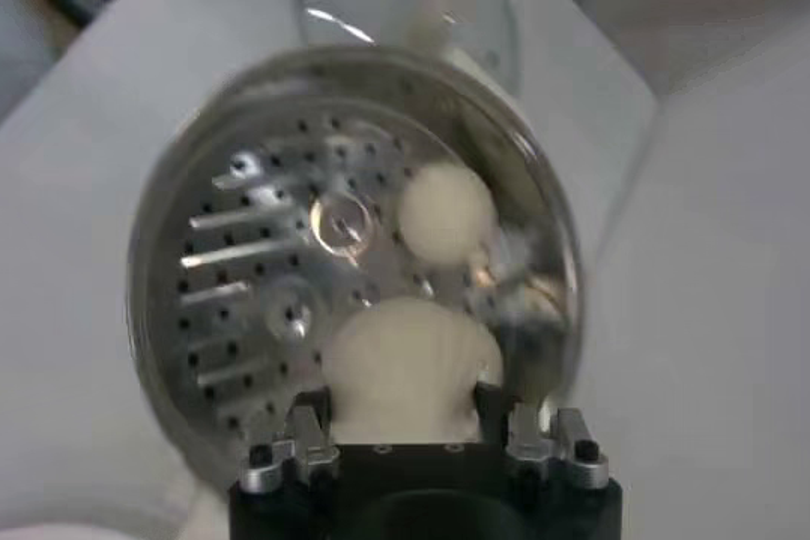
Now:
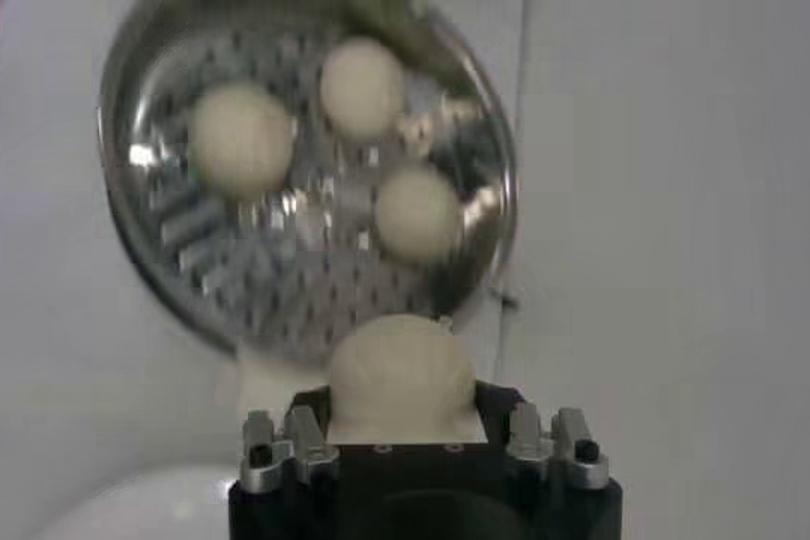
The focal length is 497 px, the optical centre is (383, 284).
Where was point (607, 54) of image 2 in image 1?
[708, 245]
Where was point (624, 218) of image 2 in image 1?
[668, 431]
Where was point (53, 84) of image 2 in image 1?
[143, 84]
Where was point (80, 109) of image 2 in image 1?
[159, 116]
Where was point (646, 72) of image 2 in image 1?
[745, 285]
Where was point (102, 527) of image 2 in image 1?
out of view
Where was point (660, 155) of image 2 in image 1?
[731, 382]
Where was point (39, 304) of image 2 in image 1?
[36, 300]
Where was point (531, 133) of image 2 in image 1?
[599, 286]
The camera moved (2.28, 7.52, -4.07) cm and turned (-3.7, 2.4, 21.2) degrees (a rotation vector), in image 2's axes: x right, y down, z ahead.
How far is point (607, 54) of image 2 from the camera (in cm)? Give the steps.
In image 1: (708, 245)
Lens distortion: small
Without the rotation = (708, 245) rotated by (3.7, -2.4, -21.2) degrees = (643, 104)
Parallax in y = 104 - 54 = 50 px
Pixels from centre = 104 - 284 = -180 px
Depth = (focal length * move down - pixels from centre * move ahead) / parallax = (497 * 7.52 - (-180) * (-4.07)) / 50 = (3737.44 - 732.6) / 50 = 3004.84 / 50 = 60.1 cm
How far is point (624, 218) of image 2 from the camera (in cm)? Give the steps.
In image 1: (668, 431)
Lens distortion: small
Without the rotation = (668, 431) rotated by (3.7, -2.4, -21.2) degrees = (665, 290)
Parallax in y = 290 - 218 = 72 px
Pixels from centre = 290 - 284 = 6 px
Depth = (focal length * move down - pixels from centre * move ahead) / parallax = (497 * 7.52 - 6 * (-4.07)) / 72 = (3737.44 - (-24.42)) / 72 = 3761.86 / 72 = 52.2 cm
